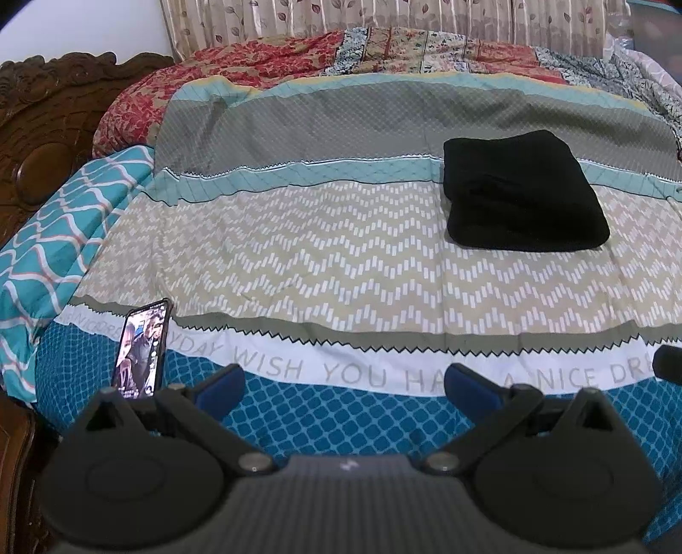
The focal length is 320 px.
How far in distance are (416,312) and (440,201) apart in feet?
0.647

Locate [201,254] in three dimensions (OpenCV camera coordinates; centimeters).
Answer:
(-20.9, -5.5, 41.3)

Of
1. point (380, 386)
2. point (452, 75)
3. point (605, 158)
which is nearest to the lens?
point (380, 386)

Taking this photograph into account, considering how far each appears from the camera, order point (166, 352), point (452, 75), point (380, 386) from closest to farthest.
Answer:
1. point (380, 386)
2. point (166, 352)
3. point (452, 75)

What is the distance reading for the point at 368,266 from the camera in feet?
1.141

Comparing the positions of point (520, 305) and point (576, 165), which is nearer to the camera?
point (520, 305)

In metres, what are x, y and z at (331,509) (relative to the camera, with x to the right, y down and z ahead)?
(-0.003, 0.035, 0.043)

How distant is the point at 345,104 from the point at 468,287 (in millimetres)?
526

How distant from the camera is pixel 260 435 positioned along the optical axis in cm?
23.2

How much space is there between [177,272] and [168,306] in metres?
0.070

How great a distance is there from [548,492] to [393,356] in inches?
8.88

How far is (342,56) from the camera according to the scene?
80.7cm

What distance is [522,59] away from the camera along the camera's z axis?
0.737 meters

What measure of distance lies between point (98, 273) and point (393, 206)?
0.527 m

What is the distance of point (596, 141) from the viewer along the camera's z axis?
1.554 ft

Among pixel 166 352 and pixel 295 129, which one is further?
pixel 295 129

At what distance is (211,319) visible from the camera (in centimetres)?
32.2

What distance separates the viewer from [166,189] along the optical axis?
60.0 centimetres

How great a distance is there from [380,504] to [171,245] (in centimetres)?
52.4

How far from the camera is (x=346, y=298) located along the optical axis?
1.044ft

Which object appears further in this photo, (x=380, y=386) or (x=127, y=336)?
(x=127, y=336)

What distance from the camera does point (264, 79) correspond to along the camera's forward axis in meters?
0.778

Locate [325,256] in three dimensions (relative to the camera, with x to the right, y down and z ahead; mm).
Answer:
(-27, -42, 361)
